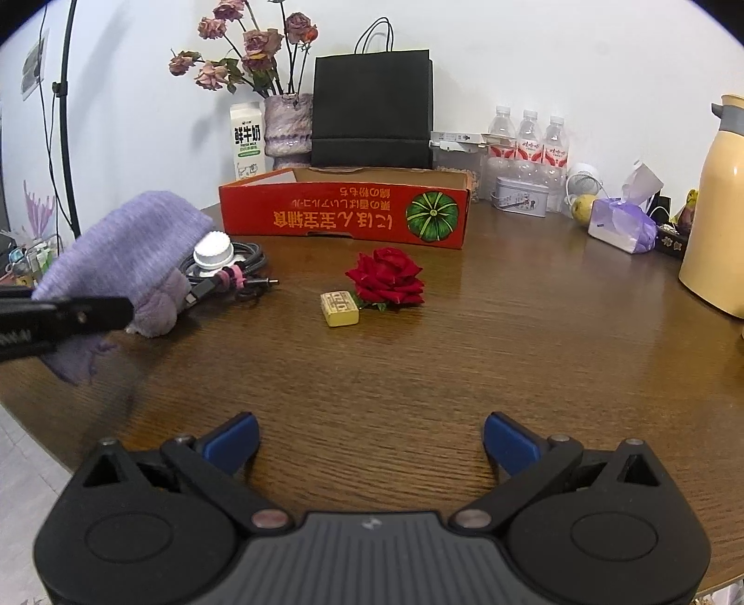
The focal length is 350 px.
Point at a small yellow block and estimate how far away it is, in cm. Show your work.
Location: (339, 307)
Opposite edges: (323, 311), (356, 306)
Size in pixels = √((356 - 323)² + (311 - 306)²) = 33 px
Real size ≈ 2.4 cm
Depth = focal length · real size / size in pixels = 350 · 2.4 / 33 = 25.5 cm
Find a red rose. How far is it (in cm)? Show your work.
Location: (386, 278)
Opposite edges: (347, 275), (415, 275)
Size in pixels = 415 - 347 = 68 px
Real size ≈ 5.2 cm
Depth = focal length · real size / size in pixels = 350 · 5.2 / 68 = 26.8 cm
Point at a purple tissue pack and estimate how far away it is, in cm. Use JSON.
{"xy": [618, 223], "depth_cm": 45.4}
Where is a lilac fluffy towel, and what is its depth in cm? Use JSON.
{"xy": [133, 248], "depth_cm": 16.4}
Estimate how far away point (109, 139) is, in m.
0.866
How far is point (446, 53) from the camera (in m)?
0.576
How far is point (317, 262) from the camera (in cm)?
34.5
